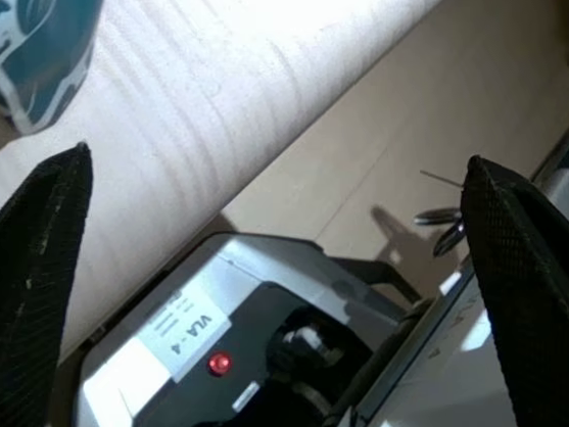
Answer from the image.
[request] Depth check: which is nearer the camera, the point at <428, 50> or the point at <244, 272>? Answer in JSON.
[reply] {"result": "point at <244, 272>"}
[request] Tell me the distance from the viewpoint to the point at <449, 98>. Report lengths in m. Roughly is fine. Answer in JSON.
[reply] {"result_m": 1.4}
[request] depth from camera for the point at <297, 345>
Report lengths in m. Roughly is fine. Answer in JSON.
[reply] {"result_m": 0.9}
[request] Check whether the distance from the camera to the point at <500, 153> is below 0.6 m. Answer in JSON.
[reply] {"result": false}
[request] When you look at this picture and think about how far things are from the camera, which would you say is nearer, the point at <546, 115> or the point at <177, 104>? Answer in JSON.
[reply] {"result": "point at <177, 104>"}
